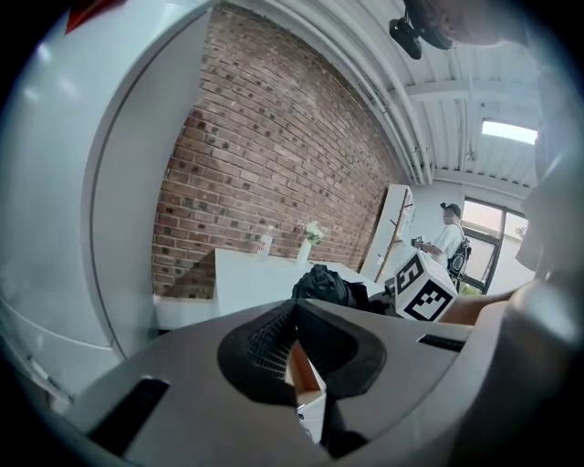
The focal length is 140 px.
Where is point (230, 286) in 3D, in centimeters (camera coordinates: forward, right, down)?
(47.1, -23.5, 20.4)

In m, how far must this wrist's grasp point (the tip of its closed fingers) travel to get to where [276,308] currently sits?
0.026

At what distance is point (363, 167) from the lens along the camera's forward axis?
1.275 meters

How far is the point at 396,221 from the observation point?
148.3cm

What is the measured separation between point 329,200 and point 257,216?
63.2cm

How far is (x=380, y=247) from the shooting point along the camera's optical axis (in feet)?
5.217

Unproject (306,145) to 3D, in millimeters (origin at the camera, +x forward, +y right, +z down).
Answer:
(870, 90, -612)

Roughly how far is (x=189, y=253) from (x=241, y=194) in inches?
17.67

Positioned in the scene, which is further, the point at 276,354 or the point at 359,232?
the point at 359,232

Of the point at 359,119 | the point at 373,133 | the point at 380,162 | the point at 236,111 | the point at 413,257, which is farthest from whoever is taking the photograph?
the point at 380,162

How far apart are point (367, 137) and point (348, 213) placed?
2.877ft

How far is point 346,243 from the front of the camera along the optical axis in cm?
145.2

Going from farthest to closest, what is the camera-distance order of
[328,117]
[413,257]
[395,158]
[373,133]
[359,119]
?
[395,158] > [373,133] > [359,119] > [328,117] > [413,257]

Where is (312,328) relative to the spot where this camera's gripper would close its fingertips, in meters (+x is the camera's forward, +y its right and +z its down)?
(-0.026, 0.005, 0.014)

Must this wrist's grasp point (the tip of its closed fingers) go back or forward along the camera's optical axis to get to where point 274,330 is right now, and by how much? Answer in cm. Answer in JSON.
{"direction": "back", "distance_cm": 3.3}

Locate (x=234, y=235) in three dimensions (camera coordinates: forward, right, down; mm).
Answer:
(793, -351, 20)

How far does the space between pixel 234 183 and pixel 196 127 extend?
14.51 inches

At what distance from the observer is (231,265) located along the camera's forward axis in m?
0.628

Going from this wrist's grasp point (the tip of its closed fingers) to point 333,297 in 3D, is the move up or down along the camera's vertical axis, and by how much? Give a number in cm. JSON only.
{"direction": "down", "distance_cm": 3.9}

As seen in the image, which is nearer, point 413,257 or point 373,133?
point 413,257

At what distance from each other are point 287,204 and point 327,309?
877 mm

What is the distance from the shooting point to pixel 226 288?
0.450 metres

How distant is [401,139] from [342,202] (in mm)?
1355

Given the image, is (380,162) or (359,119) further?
(380,162)

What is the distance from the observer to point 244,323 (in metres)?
0.070

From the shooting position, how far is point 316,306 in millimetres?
94

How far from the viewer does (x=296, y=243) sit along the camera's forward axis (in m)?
1.063
